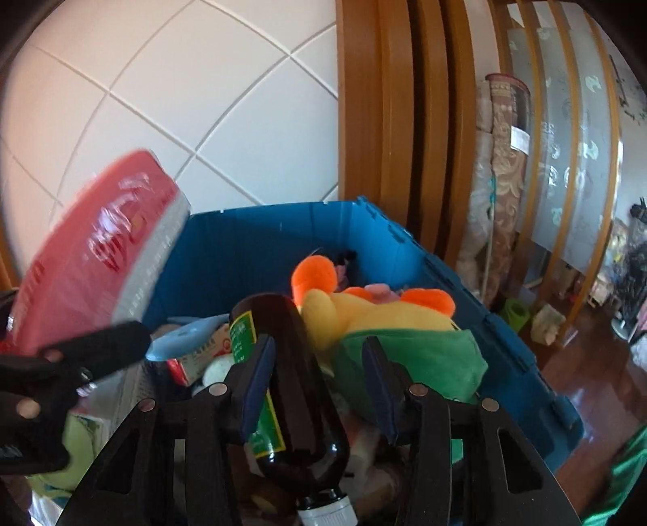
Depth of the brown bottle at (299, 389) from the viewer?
Approx. 10.7 cm.

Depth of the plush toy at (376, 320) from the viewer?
Approx. 14.5 cm.

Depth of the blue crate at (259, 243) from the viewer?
Approx. 54.4 cm.

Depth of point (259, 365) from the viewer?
Approx. 9.1 cm.

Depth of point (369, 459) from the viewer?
Approx. 11.8 cm.

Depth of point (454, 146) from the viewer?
Approx. 66.0 cm.

